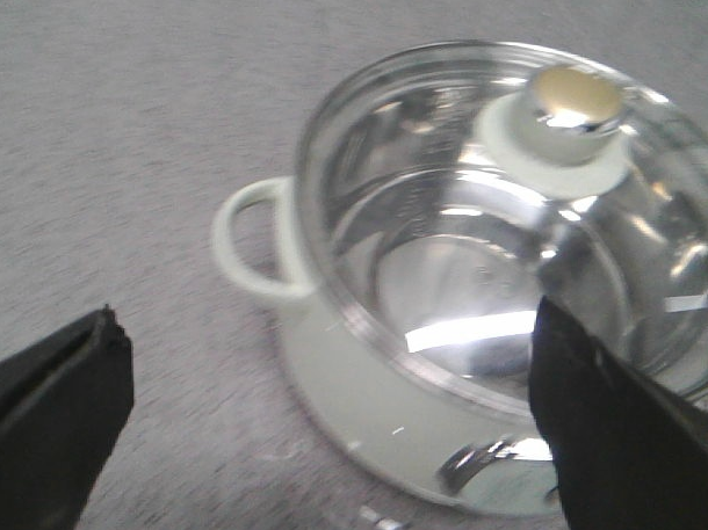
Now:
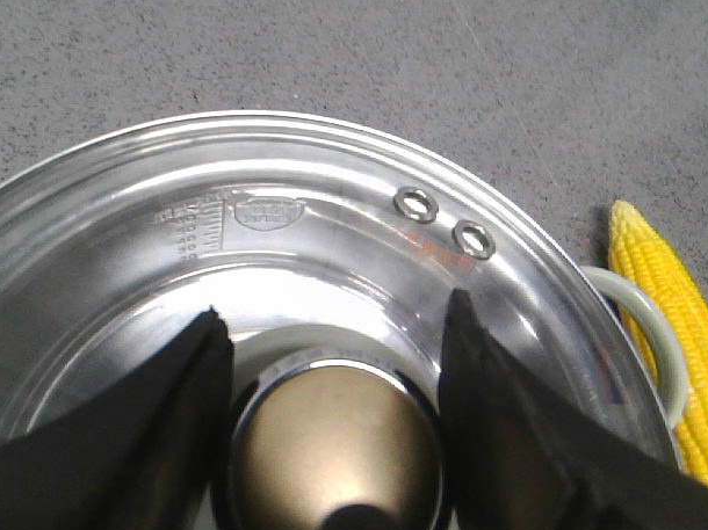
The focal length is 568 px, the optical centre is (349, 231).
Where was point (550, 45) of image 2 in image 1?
[674, 84]
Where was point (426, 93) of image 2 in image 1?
hidden
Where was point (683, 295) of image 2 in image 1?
out of view
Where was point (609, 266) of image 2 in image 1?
out of view
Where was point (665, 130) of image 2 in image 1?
out of view
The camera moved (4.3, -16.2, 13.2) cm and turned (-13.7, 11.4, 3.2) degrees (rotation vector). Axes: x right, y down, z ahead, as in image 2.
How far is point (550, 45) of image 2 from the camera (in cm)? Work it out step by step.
In image 1: (674, 84)
Lens distortion: small
Without the rotation = (674, 84) rotated by (13.7, -11.4, -3.2) degrees = (548, -68)
Disparity in y = -68 - 45 = -113 px
Pixels from centre = -68 - 231 = -299 px
Depth = (focal length · move down - pixels from centre · move ahead) / disparity = (568 · (-16.2) - (-299) · 13.2) / (-113) = (-9201.6 - (-3946.8)) / (-113) = -5254.8 / (-113) = 46.5 cm
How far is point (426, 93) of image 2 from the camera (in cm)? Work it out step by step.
In image 1: hidden, so can't triangulate
Estimated depth ≈ 41.4 cm
